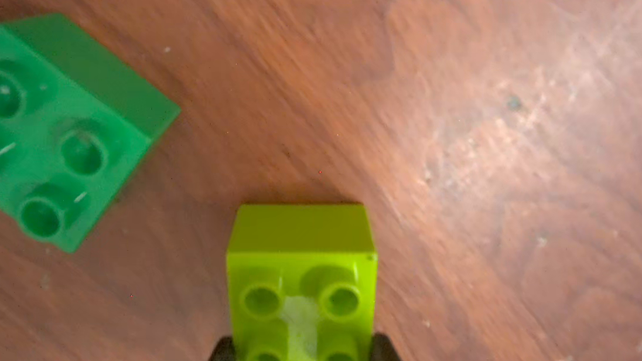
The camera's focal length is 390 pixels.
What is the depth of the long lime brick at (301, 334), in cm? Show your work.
True size ≈ 3.0 cm
Opposite edges: (233, 334), (372, 334)
Size in the image = 372 - 233 = 139 px
Depth = focal length × true size / size in the image = 390 × 3.0 / 139 = 8.4 cm
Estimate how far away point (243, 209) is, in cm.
9.8
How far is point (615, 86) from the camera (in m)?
0.092
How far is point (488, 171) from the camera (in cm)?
10.0
